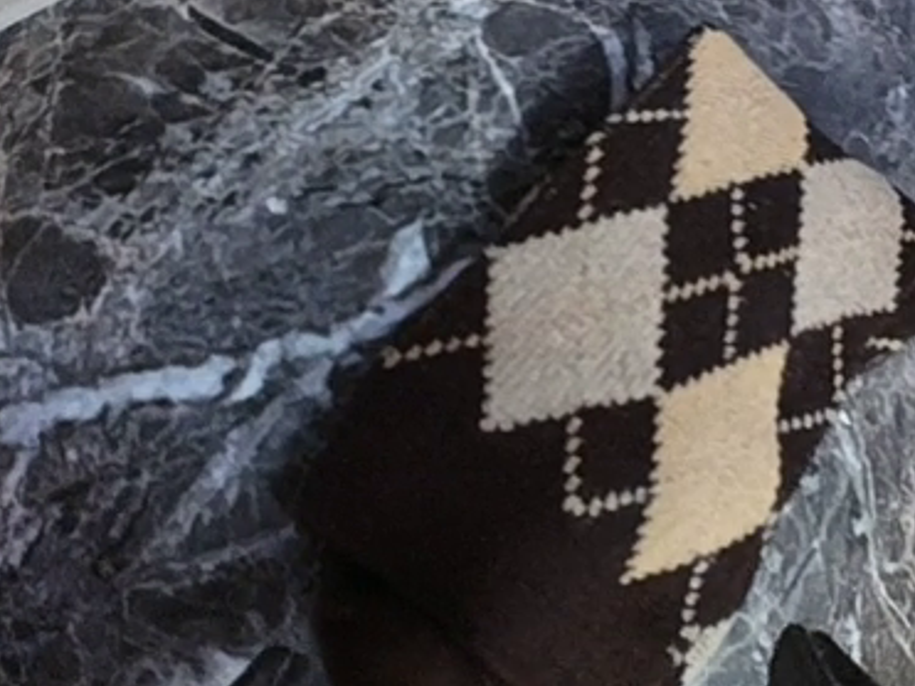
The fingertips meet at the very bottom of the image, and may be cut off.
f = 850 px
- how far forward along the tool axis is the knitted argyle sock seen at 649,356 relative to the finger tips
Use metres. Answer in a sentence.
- The knitted argyle sock seen at 649,356 is 0.062 metres ahead.
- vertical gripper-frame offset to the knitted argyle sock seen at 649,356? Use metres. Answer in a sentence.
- I'd say 0.006 metres up.
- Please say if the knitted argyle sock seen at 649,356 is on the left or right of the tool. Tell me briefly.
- My answer: right.
